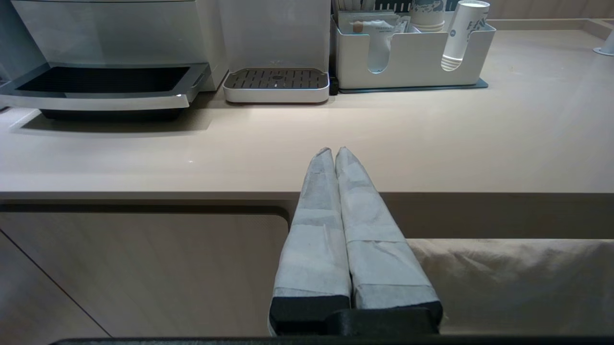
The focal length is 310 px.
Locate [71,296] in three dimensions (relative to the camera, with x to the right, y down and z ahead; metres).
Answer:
(-0.434, 0.219, 0.569)

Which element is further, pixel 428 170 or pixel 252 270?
pixel 252 270

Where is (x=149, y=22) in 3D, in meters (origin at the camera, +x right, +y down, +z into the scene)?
(-0.256, -0.250, 0.501)

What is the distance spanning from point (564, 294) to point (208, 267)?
2.529 feet

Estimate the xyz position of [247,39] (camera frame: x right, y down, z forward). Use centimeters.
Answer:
(-11.0, -25.4, 57.1)

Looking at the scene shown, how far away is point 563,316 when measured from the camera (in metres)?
0.710

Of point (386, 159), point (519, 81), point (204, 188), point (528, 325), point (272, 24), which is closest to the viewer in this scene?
point (204, 188)

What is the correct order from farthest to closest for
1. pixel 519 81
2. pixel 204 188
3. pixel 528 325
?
pixel 528 325 → pixel 519 81 → pixel 204 188

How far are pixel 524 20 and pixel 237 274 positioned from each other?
3.378 ft

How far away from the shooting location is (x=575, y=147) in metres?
0.456

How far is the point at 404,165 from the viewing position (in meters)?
0.423

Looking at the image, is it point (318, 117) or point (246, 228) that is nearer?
point (246, 228)

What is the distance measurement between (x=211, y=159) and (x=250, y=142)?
65mm

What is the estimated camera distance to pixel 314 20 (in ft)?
1.800

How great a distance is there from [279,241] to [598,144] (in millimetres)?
490

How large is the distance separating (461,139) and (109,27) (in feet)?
1.924

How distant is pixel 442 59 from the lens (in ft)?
1.896

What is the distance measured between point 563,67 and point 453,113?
378 millimetres

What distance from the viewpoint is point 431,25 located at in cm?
58.0

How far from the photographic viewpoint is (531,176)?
40.5 cm

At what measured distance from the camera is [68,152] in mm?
452

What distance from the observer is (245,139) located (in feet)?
1.550

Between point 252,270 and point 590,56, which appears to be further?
point 590,56
